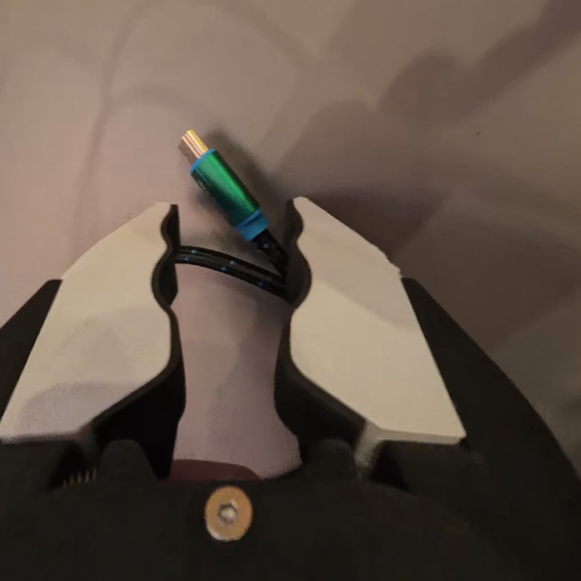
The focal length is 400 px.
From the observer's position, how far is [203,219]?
14.9 centimetres

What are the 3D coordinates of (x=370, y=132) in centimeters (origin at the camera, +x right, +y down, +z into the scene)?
(2.6, -5.4, 13.2)

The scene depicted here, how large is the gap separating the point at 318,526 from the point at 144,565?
21 millimetres

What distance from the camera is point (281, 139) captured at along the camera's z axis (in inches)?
5.31

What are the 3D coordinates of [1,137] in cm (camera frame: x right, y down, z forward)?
(-12.0, -6.4, 14.2)

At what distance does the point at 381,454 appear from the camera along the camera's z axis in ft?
0.223

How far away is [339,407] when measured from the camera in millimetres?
70

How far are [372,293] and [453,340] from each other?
18mm

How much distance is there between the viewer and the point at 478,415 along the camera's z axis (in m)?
0.073

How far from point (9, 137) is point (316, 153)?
12.5 cm

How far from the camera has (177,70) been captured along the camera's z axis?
0.128 m

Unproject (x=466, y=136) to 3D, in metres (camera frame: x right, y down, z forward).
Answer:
(0.055, -0.050, 0.130)

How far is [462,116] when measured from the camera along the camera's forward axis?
12.8cm

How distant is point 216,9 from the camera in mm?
119

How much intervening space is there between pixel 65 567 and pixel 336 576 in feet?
0.099

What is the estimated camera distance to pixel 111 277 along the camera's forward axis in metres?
0.088
